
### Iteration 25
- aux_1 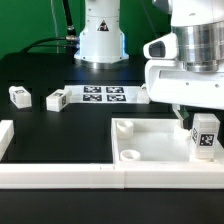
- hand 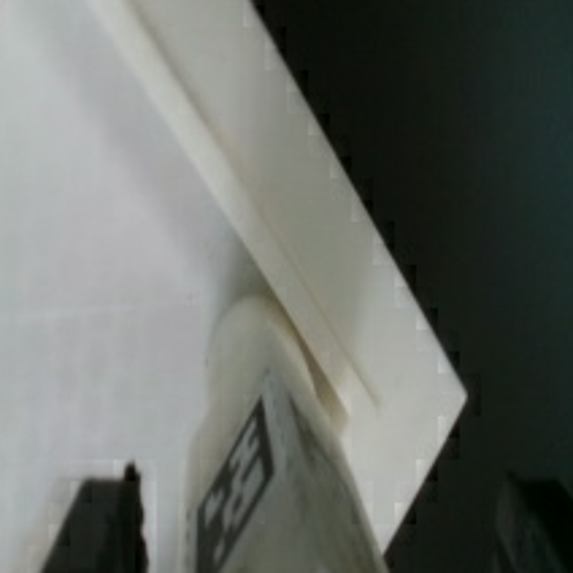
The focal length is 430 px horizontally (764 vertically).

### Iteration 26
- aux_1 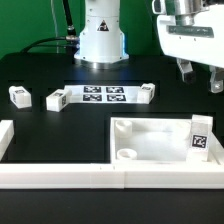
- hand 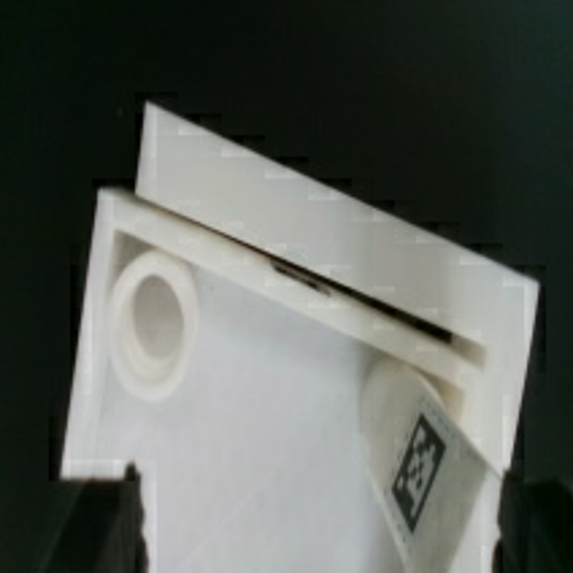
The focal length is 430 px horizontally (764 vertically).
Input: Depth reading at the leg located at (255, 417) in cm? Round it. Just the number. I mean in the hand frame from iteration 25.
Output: 9
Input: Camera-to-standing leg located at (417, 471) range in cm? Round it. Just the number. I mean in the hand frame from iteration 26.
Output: 15
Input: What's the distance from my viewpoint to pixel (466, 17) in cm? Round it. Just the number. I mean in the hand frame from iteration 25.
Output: 15
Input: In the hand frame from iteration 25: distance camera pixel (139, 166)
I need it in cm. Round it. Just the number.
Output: 14
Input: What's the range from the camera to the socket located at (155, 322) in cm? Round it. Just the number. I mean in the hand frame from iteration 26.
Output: 19
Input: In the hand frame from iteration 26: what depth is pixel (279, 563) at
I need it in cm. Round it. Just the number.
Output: 21
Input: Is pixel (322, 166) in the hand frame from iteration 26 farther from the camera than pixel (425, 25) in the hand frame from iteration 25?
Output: yes
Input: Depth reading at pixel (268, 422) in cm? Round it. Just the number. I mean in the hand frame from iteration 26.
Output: 20
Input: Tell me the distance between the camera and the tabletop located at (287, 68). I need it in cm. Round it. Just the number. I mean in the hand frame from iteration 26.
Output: 19
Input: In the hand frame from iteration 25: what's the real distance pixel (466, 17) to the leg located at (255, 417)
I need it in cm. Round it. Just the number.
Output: 11
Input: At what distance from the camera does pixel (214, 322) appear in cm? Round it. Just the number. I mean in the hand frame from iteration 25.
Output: 15
